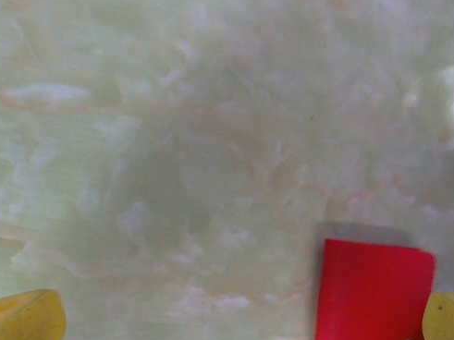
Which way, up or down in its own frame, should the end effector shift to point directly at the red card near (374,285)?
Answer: Down.
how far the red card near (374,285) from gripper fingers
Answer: Approximately 12.8cm.
